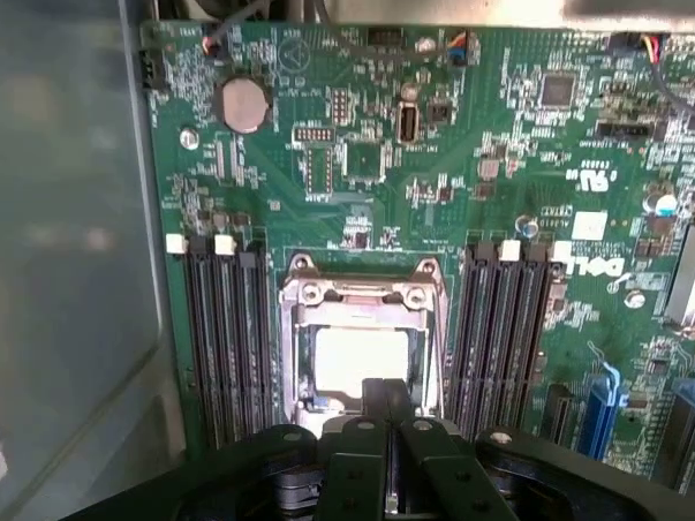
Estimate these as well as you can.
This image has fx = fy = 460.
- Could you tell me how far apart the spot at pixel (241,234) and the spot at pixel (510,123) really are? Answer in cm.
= 12.0
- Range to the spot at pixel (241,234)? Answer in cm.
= 19.9
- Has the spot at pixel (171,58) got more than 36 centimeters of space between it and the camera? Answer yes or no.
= no
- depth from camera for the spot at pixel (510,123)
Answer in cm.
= 17.9
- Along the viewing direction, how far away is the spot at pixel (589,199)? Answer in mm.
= 187
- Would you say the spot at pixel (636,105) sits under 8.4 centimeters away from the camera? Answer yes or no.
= no
